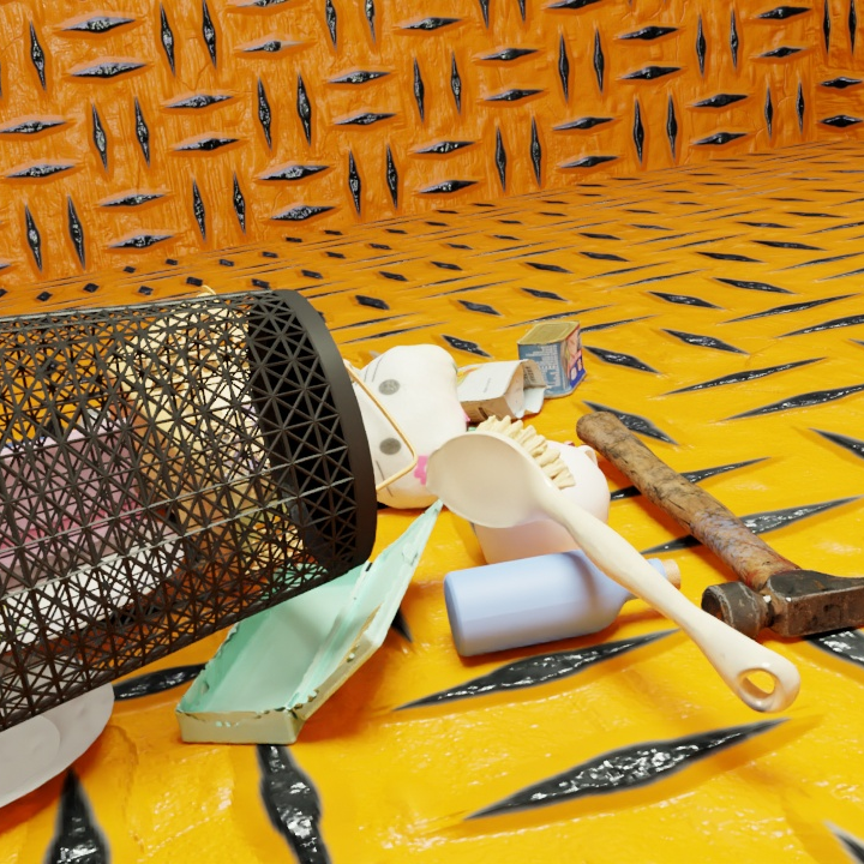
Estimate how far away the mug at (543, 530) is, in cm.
73.1
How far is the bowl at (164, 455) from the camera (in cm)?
93.4
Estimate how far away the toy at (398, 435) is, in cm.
87.2
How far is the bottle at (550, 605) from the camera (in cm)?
62.2
